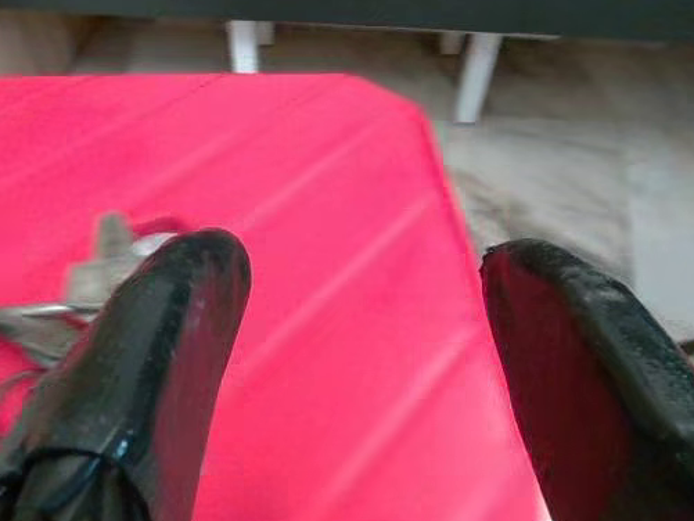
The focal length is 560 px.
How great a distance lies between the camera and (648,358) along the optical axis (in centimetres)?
6.1

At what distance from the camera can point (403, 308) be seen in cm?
20.3

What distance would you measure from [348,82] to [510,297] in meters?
0.243

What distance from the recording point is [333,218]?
0.233 m

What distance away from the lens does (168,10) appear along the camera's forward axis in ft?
2.701

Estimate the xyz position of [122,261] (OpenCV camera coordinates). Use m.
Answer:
(-0.080, 0.000, 0.197)

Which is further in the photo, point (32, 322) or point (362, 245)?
point (362, 245)

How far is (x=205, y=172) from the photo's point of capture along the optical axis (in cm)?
24.7

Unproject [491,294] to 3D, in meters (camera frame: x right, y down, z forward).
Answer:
(0.025, 0.006, 0.099)

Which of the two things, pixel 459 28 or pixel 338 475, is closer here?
pixel 338 475

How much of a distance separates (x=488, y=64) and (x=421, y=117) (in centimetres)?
73.2

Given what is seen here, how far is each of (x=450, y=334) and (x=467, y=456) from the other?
4.4 centimetres

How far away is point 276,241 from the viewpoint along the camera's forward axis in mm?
221

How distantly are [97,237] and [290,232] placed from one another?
0.239 ft

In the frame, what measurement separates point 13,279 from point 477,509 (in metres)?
0.174

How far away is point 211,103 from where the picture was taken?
28.4cm

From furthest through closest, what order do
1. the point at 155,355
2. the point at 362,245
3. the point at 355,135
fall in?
the point at 355,135 > the point at 362,245 > the point at 155,355

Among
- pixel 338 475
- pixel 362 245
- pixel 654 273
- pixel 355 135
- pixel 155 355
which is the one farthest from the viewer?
pixel 654 273

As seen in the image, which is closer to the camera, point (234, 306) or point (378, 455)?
point (234, 306)

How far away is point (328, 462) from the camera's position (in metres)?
0.162

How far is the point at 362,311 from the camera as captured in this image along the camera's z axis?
0.201 metres

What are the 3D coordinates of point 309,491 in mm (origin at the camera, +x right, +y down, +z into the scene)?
(-11, 65, 156)

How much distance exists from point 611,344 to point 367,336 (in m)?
0.134
